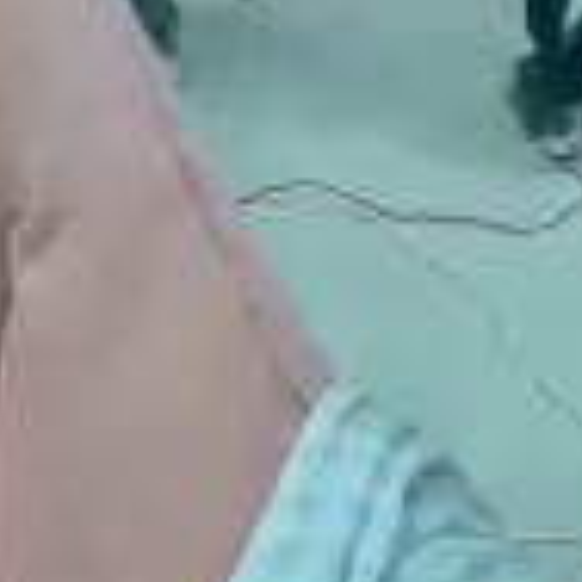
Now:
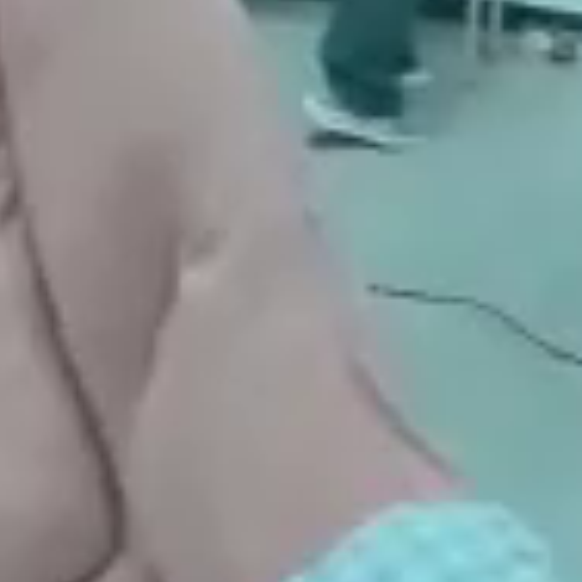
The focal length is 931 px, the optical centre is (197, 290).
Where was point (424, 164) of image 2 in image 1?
[215, 74]
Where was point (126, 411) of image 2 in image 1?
out of view
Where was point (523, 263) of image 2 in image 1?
[338, 171]
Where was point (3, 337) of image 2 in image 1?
out of view
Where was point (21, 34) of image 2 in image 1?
out of view
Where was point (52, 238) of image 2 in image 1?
out of view
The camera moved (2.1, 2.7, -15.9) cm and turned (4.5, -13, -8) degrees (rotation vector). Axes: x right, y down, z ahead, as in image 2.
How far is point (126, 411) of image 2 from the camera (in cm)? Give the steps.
Same point in image 1: out of view, so can't triangulate
Depth by eye ≈ 52.5 cm
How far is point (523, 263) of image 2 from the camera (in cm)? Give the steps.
Same point in image 1: (338, 171)
Lens distortion: too large to triangulate
Depth by eye ≈ 175.4 cm
